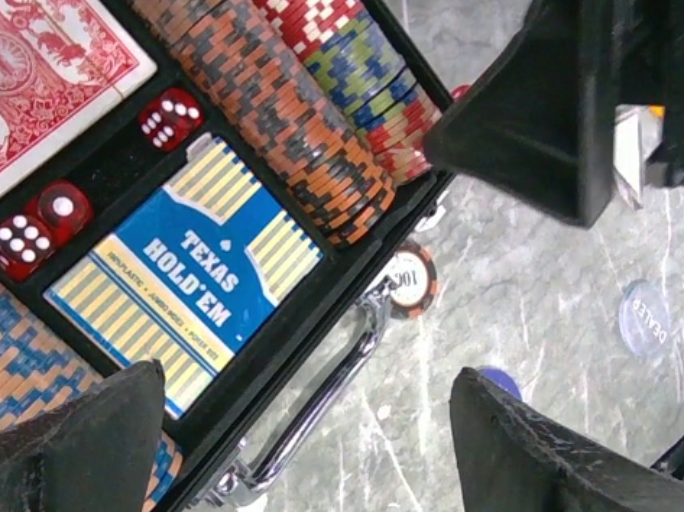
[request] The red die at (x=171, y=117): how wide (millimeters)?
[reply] 23 millimeters
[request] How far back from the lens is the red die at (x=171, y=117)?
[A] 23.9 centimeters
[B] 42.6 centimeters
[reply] [A]
